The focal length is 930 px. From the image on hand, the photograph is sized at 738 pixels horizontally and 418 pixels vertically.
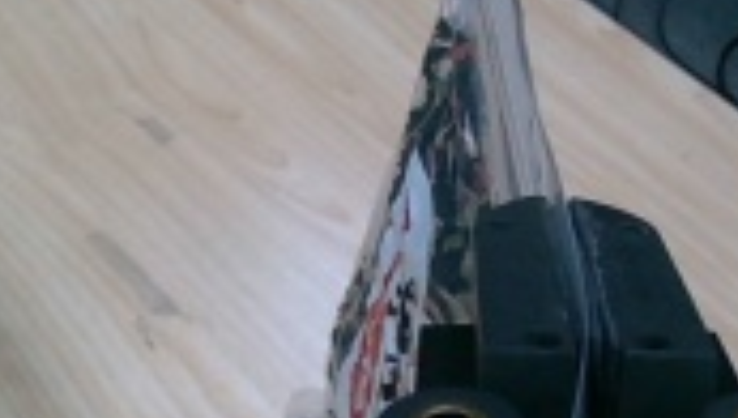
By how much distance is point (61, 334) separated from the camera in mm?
430

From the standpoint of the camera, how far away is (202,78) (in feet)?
1.742

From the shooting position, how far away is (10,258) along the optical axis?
1.490 ft

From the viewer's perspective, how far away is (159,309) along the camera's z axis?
44.0 cm

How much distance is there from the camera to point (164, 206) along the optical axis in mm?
477

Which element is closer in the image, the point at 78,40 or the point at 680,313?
the point at 680,313

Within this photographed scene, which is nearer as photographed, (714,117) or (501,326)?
(501,326)

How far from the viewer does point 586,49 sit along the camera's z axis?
22.19 inches

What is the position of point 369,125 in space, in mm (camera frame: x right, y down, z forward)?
(2, -45, 517)

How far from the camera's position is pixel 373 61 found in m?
0.547

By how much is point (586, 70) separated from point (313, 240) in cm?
20.6

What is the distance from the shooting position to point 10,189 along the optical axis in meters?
0.479

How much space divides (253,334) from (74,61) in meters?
0.202

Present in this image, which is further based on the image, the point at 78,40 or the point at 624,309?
the point at 78,40

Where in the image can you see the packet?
[458, 117]

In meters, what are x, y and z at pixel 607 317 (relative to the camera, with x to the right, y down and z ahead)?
(0.022, 0.010, 0.085)

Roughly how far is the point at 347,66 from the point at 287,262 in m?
0.140

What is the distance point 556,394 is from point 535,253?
0.066 ft
